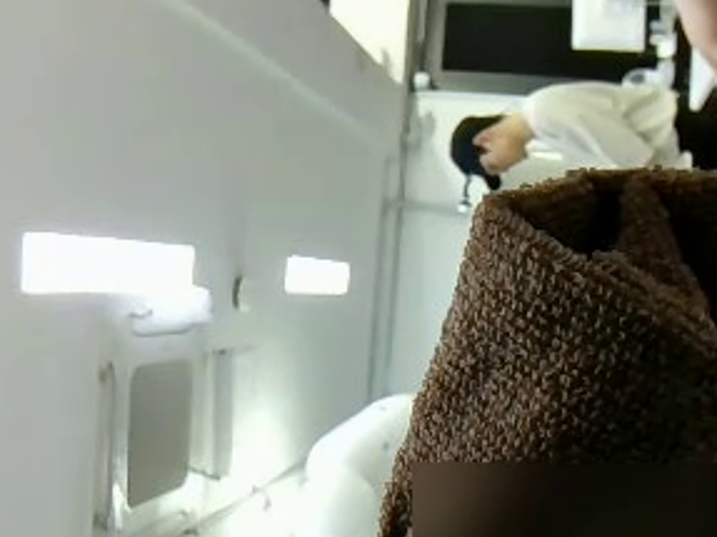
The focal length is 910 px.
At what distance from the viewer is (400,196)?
553.1 centimetres

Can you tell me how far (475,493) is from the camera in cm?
8.2

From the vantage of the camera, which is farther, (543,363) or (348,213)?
(348,213)

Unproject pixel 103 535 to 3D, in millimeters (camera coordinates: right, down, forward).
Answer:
(-884, 897, 2951)

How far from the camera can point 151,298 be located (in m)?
3.27

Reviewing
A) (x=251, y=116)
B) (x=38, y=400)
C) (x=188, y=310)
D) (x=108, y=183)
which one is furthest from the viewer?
(x=251, y=116)

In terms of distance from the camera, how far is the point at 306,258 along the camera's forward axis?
466.1 centimetres

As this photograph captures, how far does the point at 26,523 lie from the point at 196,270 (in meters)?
1.33

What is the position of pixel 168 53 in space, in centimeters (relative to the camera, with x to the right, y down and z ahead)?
(-71.1, -81.3, 332.2)

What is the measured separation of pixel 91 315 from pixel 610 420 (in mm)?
2974

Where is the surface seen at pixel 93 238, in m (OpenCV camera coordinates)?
(-0.870, -0.110, 2.924)

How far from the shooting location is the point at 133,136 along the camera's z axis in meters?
3.15

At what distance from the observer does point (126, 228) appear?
10.238ft

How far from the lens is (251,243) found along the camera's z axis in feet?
13.29

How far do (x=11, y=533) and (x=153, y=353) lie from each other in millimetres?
959

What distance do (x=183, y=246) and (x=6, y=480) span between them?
50.31 inches

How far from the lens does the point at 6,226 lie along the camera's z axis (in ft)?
8.26

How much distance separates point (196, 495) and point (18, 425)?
3.927 ft

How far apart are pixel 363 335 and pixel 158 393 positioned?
2297mm

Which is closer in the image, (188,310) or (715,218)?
(715,218)

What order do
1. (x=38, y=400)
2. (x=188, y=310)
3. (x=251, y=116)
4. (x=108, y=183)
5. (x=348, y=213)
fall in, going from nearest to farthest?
(x=38, y=400)
(x=108, y=183)
(x=188, y=310)
(x=251, y=116)
(x=348, y=213)

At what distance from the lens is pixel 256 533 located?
163.11 inches

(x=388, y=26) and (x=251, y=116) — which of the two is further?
(x=388, y=26)
